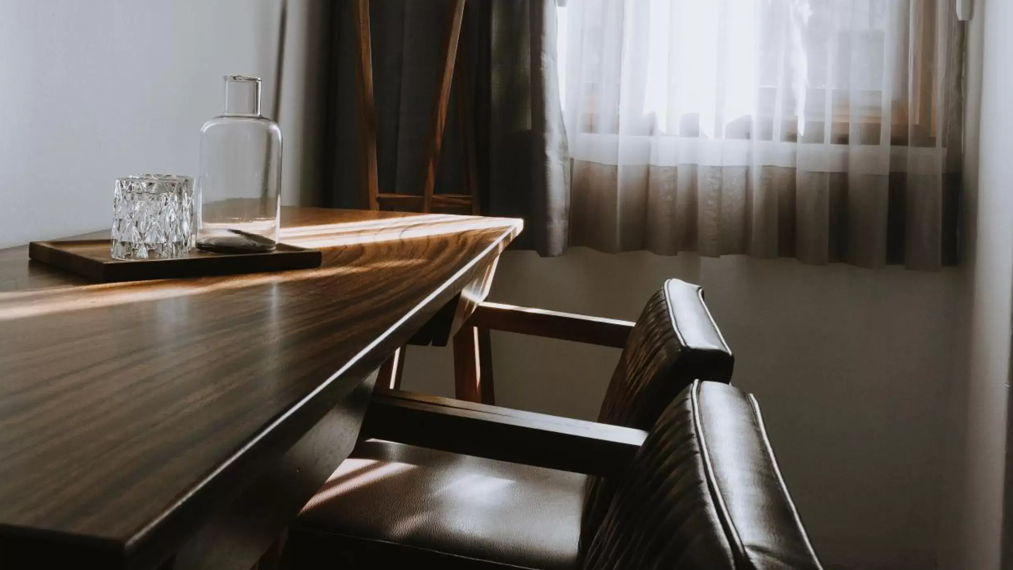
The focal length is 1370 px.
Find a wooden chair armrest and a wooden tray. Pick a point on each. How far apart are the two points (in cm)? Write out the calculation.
Wooden chair armrest: pixel (500, 434), depth ≈ 164.9 cm
Wooden tray: pixel (165, 269), depth ≈ 180.2 cm
Difference across the image ≈ 46.8 cm
Depth difference = 180.2 − 164.9 = 15.3 cm
Distance = √(difference across the image² + depth difference²) = √(46.8² + 15.3²) = 49.2 cm
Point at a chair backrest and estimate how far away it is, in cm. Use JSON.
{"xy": [658, 372], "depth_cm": 166.8}
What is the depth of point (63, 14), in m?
2.176
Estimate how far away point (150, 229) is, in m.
1.846
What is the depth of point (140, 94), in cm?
246.4
